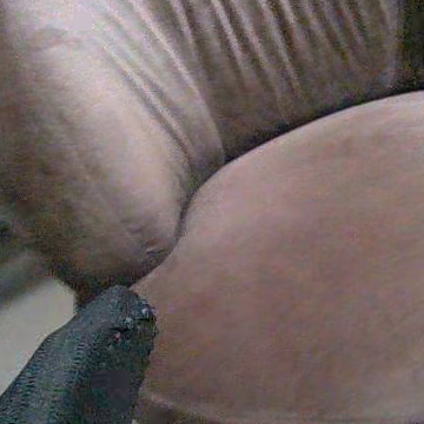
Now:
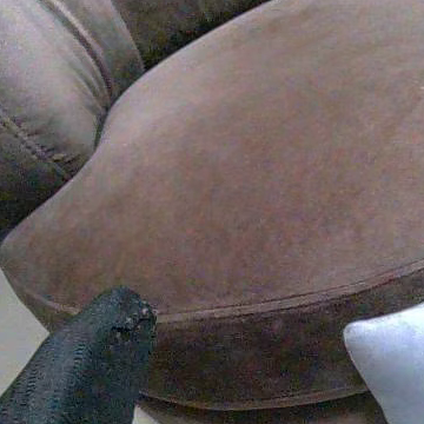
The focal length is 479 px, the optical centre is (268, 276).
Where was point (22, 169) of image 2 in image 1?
[119, 258]
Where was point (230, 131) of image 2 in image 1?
[307, 254]
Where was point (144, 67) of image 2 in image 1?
[225, 160]
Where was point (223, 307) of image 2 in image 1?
[288, 419]
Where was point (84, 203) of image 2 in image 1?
[170, 297]
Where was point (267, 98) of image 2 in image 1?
[342, 226]
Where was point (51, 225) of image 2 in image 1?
hidden
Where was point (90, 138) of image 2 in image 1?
[174, 228]
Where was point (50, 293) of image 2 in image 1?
hidden
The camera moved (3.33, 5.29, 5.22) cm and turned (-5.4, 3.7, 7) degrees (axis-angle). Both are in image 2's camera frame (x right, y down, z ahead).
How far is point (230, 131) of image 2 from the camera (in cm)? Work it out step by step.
In image 1: (307, 254)
Lens distortion: small
Without the rotation = (307, 254) rotated by (5.4, -3.7, -7) degrees = (270, 206)
Disparity in y = 206 - 131 = 75 px
Pixels from centre = 206 - 276 = -70 px
Depth = (focal length × move down - pixels from centre × move ahead) / disparity = (479 × 5.29 - (-70) × 5.22) / 75 = (2533.91 - (-365.4)) / 75 = 2899.31 / 75 = 38.7 cm
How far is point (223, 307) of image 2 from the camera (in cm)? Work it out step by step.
In image 1: (288, 419)
Lens distortion: small
Without the rotation = (288, 419) rotated by (5.4, -3.7, -7) degrees = (271, 369)
Disparity in y = 369 - 307 = 62 px
Pixels from centre = 369 - 276 = 93 px
Depth = (focal length × move down - pixels from centre × move ahead) / disparity = (479 × 5.29 - 93 × 5.22) / 62 = (2533.91 - 485.46) / 62 = 2048.45 / 62 = 33.0 cm
